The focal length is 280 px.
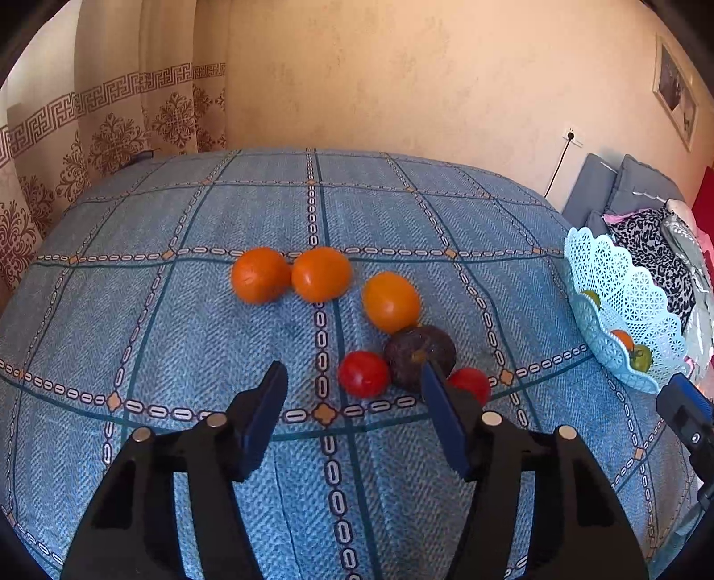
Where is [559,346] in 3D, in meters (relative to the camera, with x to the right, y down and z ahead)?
(0.177, 0.044, 0.184)

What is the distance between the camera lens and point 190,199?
0.242m

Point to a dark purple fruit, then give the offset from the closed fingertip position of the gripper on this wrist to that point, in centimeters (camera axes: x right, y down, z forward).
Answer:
(417, 353), offset (3.5, -0.3, 1.3)

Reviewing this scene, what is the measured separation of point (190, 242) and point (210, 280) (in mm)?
51

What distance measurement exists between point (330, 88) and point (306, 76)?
0.321ft

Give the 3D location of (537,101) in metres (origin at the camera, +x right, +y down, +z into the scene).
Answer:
(0.792, -0.838, 0.758)

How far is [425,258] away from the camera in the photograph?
234 millimetres

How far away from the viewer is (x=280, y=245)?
8.63 inches

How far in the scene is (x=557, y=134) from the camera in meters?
0.859

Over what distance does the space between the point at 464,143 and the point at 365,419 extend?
114.8 cm

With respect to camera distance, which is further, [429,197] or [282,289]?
[429,197]

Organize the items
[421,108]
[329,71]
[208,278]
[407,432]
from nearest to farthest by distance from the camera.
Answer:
[407,432], [208,278], [329,71], [421,108]

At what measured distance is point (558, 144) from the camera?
89.6 cm

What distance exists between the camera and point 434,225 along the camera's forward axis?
27.0 centimetres

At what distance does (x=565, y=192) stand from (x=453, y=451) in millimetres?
1624

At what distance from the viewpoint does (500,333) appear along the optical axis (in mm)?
188

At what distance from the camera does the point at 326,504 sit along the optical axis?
0.102 m

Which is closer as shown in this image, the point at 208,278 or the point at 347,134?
the point at 208,278
